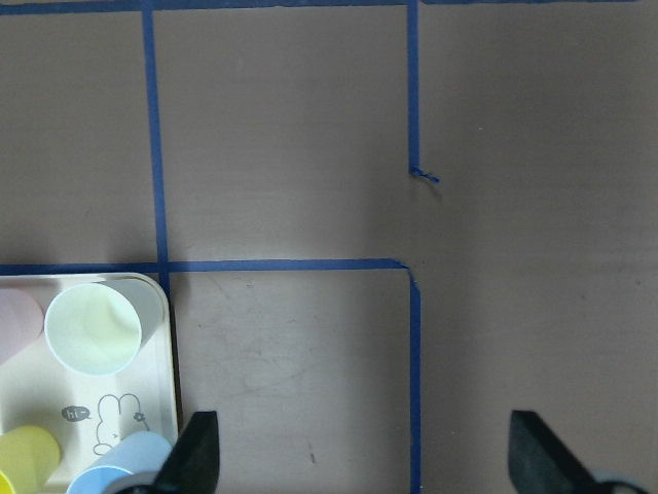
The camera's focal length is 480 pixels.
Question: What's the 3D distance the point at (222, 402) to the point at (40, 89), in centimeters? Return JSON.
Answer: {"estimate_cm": 34.3}

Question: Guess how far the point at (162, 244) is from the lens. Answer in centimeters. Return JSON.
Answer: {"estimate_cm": 45.6}

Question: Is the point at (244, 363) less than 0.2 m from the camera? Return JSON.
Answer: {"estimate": false}

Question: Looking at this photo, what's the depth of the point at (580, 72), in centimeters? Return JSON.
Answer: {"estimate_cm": 43.5}

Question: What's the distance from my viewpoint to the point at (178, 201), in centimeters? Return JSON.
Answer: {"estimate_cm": 45.1}

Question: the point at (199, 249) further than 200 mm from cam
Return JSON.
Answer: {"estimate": true}

